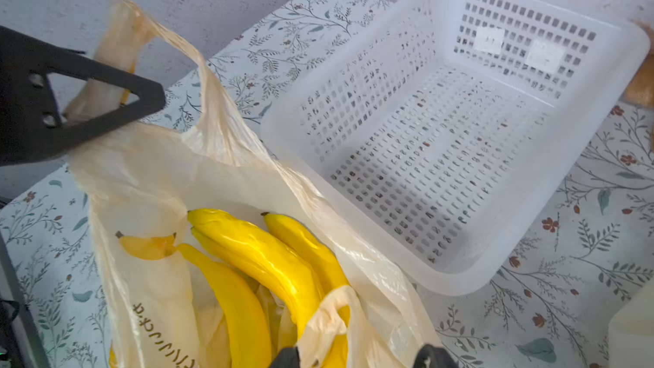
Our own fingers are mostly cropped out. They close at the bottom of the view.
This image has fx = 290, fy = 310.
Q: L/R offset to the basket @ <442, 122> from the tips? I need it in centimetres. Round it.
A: Just about 11 centimetres right.
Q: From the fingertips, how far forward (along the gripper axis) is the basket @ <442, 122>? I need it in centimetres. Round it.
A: 35 centimetres in the pointing direction.
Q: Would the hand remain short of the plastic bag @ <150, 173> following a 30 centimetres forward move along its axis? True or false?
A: False.
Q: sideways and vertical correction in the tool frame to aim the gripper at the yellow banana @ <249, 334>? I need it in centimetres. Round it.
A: Move the gripper 10 centimetres left and 13 centimetres down.
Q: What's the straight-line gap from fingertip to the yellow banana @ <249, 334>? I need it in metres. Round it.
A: I estimate 0.21 metres.
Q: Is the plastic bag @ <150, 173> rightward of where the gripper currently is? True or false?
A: False.
